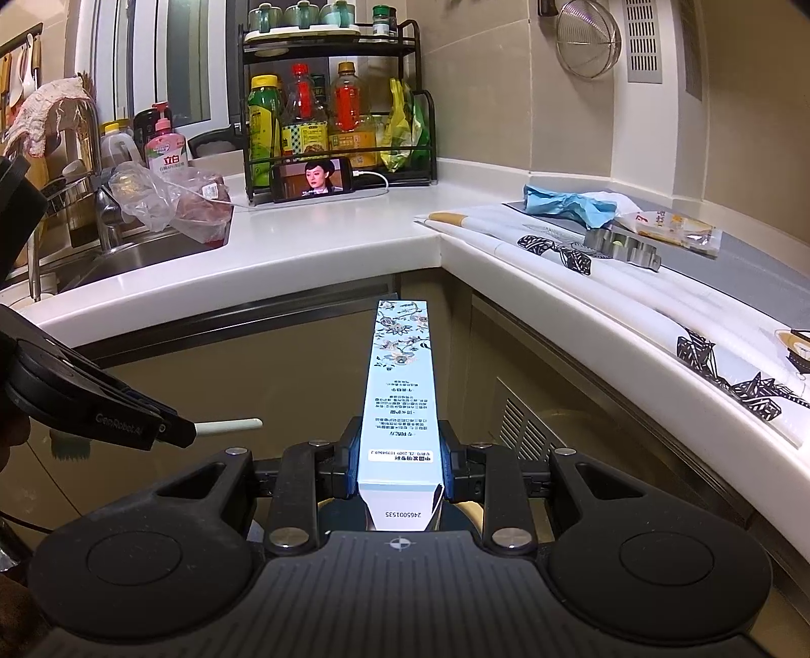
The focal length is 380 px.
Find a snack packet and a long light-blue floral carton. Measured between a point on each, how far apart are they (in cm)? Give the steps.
Snack packet: pixel (669, 228), depth ≈ 42.3 cm
Long light-blue floral carton: pixel (399, 385), depth ≈ 15.1 cm
Difference across the image ≈ 41.7 cm
Depth difference = 42.3 − 15.1 = 27.2 cm
Distance = √(difference across the image² + depth difference²) = √(41.7² + 27.2²) = 49.8 cm
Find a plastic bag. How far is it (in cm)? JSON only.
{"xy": [172, 202], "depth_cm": 56.2}
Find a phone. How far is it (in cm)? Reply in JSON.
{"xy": [311, 180], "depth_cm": 71.3}
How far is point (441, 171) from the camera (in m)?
0.823
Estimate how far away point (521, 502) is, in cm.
6.9
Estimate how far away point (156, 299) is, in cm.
33.2
